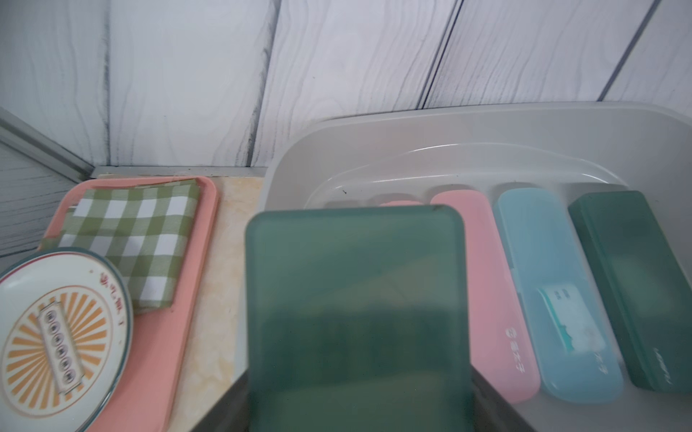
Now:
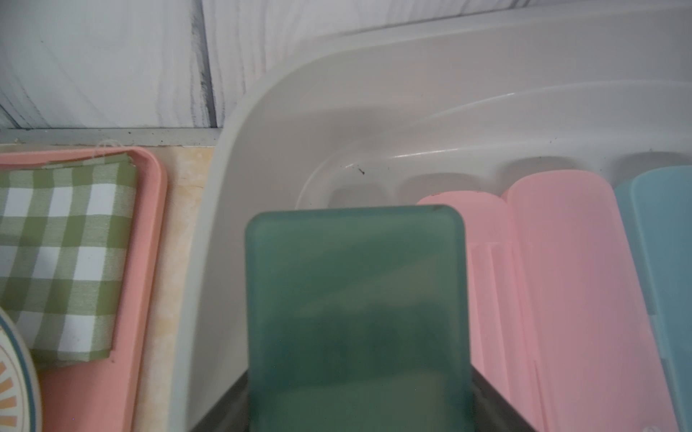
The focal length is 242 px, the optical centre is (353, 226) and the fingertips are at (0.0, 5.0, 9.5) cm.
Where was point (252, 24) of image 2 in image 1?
[285, 111]
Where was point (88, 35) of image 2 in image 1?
[193, 114]
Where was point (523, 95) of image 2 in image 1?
[443, 147]
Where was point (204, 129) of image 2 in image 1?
[241, 167]
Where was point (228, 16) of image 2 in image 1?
[274, 107]
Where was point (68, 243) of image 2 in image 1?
[151, 233]
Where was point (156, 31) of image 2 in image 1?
[233, 113]
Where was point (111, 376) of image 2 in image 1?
[171, 321]
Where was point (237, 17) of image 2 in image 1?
[278, 108]
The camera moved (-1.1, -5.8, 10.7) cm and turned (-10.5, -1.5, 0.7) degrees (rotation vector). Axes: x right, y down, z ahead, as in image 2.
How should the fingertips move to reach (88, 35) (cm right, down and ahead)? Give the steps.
Match in image 1: (193, 114)
Lens distortion: small
Without the rotation = (193, 114) rotated by (10.5, 1.5, -0.7) degrees = (183, 59)
Shift in x = 183 - 88 = 95 px
Pixels from centre = 183 - 353 = -170 px
Depth = (focal length × move right - pixels from centre × move ahead) / shift = (242 × (-1.1) - (-170) × 10.7) / 95 = (-266.2 - (-1819)) / 95 = 1552.8 / 95 = 16.3 cm
Right of the camera ≈ -17.8 cm
Down from the camera ≈ -12.1 cm
From the fingertips = (right, down, depth) - fingertips = (-17.8, -12.1, 16.3) - (0.0, 5.0, 9.5) = (-17.8, -17.1, 6.8) cm
Between the fingers? no
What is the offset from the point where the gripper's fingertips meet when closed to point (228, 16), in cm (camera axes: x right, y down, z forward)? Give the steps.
Match in image 1: (274, 107)
Lens distortion: small
Without the rotation = (274, 107) rotated by (10.5, 1.5, -0.7) degrees = (270, 48)
Shift in x = 270 - 228 = 42 px
Pixels from centre = 270 - 353 = -83 px
Depth = (focal length × move right - pixels from centre × move ahead) / shift = (242 × (-1.1) - (-83) × 10.7) / 42 = (-266.2 - (-888.1)) / 42 = 621.9 / 42 = 14.8 cm
Right of the camera ≈ -7.6 cm
Down from the camera ≈ -12.1 cm
From the fingertips = (right, down, depth) - fingertips = (-7.6, -12.1, 14.8) - (0.0, 5.0, 9.5) = (-7.6, -17.1, 5.3) cm
Between the fingers? no
